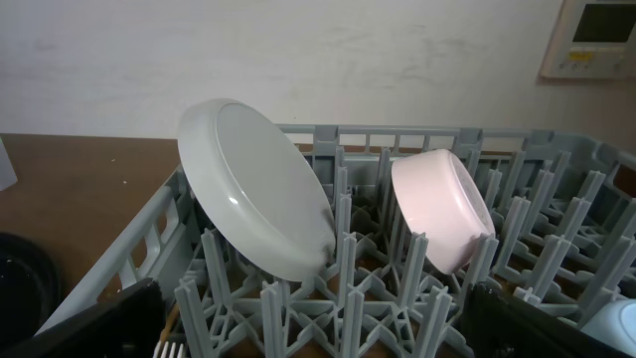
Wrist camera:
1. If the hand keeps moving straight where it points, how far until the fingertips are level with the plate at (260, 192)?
roughly 5.5 in
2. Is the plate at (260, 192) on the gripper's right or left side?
left
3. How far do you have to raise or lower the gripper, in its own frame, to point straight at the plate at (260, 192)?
down: 1.4 in
